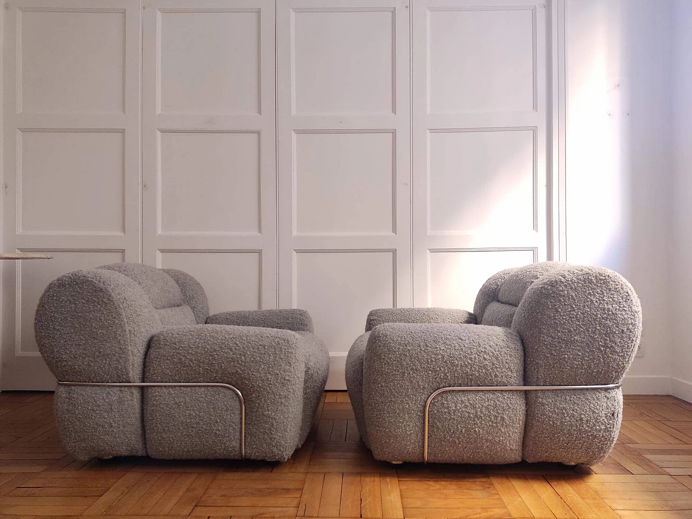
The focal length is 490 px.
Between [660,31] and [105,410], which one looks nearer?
[105,410]

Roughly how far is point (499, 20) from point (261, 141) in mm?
1514

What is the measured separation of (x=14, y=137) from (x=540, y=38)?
3041mm

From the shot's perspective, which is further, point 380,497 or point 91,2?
point 91,2

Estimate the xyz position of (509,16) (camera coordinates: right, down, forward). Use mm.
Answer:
(928, -1378, 2799)

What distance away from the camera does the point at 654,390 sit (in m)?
2.73

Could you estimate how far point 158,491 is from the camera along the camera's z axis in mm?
1448

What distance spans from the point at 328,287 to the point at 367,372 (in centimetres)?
127

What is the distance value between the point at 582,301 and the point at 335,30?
2.10 m

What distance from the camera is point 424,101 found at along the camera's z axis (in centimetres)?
279

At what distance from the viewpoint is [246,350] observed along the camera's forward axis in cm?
157

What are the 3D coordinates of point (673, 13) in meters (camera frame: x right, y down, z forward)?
(1.81, -1.35, 2.72)

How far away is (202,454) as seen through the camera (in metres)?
1.59

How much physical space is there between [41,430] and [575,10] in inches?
135

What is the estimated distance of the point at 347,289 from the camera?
2795 mm

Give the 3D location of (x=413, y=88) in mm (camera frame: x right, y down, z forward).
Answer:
(384, -969, 2795)

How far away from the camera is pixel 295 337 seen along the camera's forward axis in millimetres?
1612

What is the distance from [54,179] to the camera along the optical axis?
282 cm

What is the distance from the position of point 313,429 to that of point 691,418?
173 cm

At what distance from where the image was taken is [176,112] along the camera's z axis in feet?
9.20
